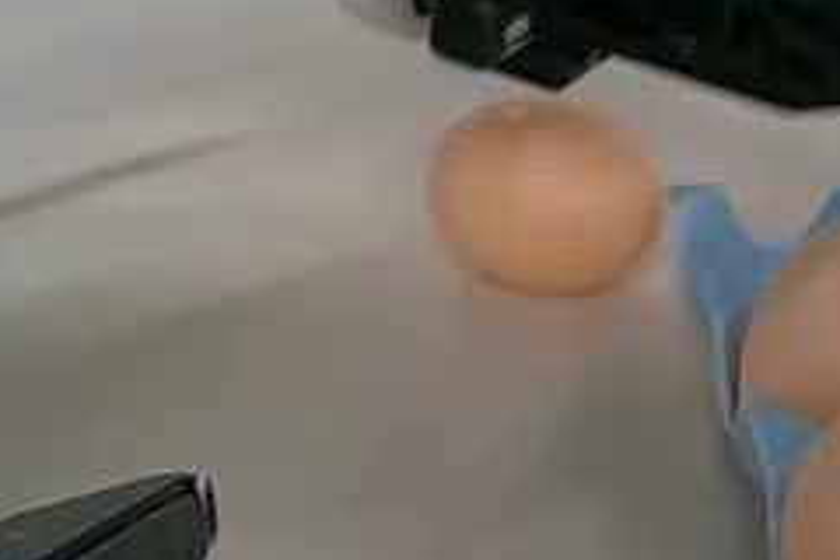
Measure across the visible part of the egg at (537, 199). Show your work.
Real span ~ 5.0 cm
Opposite edges: (428, 199), (659, 199)
Span in the image = 659 - 428 = 231 px
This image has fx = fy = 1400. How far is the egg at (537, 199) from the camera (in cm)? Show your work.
Depth = focal length * real span / span in the image = 1400 * 5.0 / 231 = 30.3 cm
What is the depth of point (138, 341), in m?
0.276
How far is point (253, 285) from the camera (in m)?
0.298
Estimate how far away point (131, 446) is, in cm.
24.9
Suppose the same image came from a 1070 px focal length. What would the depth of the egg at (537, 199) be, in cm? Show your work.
Depth = focal length * real span / span in the image = 1070 * 5.0 / 231 = 23.2 cm
